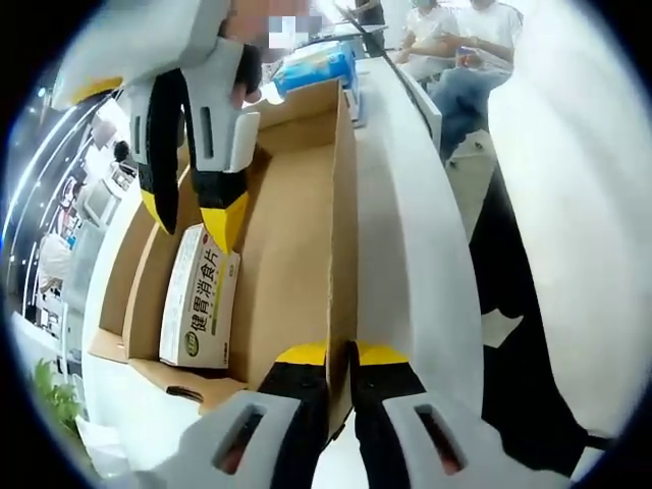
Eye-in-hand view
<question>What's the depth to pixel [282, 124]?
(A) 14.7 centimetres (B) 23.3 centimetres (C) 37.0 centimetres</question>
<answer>(B) 23.3 centimetres</answer>
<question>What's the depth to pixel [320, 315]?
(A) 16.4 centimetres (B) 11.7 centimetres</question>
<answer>(A) 16.4 centimetres</answer>
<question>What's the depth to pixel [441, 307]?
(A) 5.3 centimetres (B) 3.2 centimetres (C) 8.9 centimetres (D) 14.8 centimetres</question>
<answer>(D) 14.8 centimetres</answer>
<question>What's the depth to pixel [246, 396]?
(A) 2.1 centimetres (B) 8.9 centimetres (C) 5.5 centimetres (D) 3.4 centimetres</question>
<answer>(C) 5.5 centimetres</answer>
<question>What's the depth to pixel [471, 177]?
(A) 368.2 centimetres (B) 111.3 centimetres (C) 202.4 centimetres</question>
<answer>(B) 111.3 centimetres</answer>
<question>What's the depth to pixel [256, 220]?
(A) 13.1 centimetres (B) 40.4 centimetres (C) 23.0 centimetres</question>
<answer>(C) 23.0 centimetres</answer>
